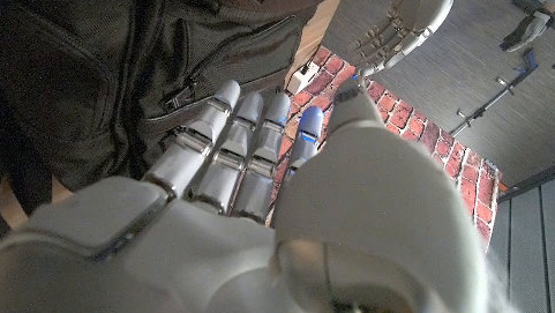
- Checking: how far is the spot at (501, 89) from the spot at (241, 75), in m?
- 1.982 m.
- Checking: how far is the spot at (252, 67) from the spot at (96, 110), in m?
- 0.177 m.
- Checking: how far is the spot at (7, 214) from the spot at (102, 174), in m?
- 0.205 m.
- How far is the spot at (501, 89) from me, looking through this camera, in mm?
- 1648 mm.
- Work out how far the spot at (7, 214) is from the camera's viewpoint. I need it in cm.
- 31.7 cm.
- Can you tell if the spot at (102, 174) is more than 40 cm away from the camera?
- No.
